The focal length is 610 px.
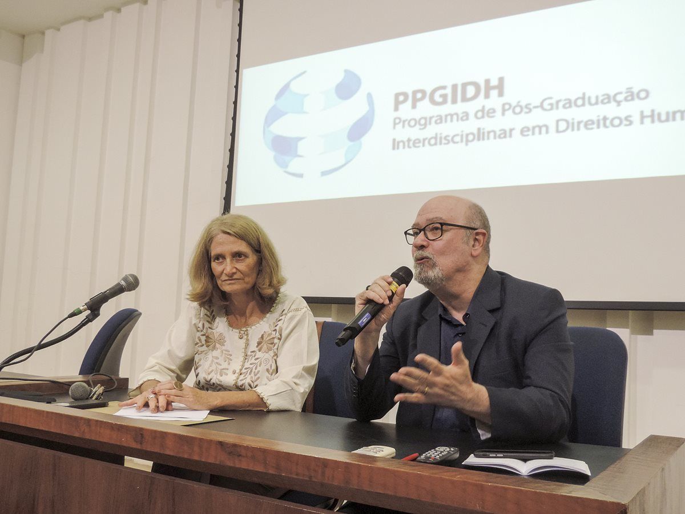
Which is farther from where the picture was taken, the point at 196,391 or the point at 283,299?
the point at 283,299

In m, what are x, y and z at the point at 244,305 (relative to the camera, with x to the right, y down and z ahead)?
(-0.35, 0.17, 2.20)

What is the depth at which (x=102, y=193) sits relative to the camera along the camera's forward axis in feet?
15.0

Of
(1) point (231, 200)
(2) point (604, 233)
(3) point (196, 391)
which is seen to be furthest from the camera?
(1) point (231, 200)

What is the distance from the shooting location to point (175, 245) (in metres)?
4.13

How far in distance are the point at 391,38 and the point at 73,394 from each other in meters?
2.45

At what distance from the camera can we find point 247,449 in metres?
1.06

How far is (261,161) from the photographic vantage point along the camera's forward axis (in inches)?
147

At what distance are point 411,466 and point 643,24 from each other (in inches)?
96.0

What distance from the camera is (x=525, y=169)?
112 inches

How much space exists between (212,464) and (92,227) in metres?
3.83

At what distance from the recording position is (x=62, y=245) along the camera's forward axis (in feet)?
15.5

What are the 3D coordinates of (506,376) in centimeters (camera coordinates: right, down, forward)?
(43, 32, 161)

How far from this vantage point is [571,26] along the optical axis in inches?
109

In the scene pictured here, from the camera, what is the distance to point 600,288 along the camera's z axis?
267 cm

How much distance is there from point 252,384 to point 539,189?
1636mm

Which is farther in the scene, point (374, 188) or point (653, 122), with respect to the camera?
point (374, 188)

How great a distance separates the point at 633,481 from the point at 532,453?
0.64 feet

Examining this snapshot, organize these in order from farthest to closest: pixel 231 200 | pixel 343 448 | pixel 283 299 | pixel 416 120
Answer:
pixel 231 200 → pixel 416 120 → pixel 283 299 → pixel 343 448

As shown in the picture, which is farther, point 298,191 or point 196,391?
point 298,191

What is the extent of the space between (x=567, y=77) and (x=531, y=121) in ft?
0.79

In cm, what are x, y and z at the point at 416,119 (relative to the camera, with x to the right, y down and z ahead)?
(38, -71, 315)

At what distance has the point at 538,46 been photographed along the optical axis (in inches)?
112
